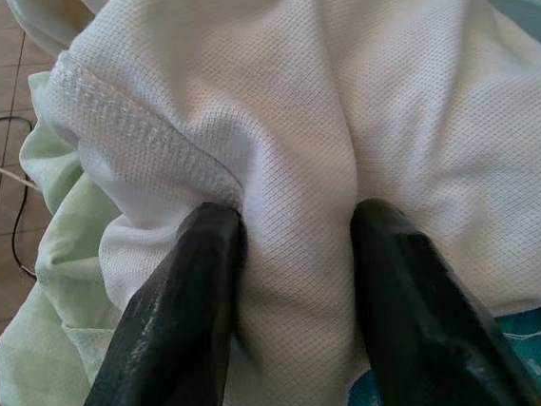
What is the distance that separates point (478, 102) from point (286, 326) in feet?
0.23

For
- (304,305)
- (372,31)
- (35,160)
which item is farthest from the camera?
(35,160)

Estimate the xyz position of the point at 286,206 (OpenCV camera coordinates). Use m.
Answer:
(0.003, 0.001, 0.078)

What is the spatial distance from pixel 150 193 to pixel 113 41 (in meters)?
0.03

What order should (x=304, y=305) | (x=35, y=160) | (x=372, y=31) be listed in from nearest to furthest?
1. (x=304, y=305)
2. (x=372, y=31)
3. (x=35, y=160)

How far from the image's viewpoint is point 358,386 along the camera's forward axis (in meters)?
0.09

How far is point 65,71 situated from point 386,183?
7.6 cm

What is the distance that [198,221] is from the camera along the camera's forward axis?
7.7 cm

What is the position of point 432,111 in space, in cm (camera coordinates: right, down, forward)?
(4.0, -2.3, 9.5)

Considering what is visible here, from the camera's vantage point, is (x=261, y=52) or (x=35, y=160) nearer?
(x=261, y=52)

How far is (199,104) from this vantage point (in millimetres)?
82

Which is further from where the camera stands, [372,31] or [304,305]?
[372,31]

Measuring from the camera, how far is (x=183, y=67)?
0.08 m

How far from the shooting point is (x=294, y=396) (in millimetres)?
75

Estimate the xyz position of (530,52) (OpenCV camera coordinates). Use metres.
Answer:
(0.070, -0.040, 0.103)

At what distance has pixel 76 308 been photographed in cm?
13.2

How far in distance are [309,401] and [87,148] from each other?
0.231 ft

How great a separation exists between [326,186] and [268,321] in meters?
0.03

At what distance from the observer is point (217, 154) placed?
8.4 centimetres

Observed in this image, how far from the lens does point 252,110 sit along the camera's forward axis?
0.08 m

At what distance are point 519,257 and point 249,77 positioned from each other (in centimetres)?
7.3

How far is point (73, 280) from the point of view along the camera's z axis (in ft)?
0.43

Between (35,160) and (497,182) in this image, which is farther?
(35,160)
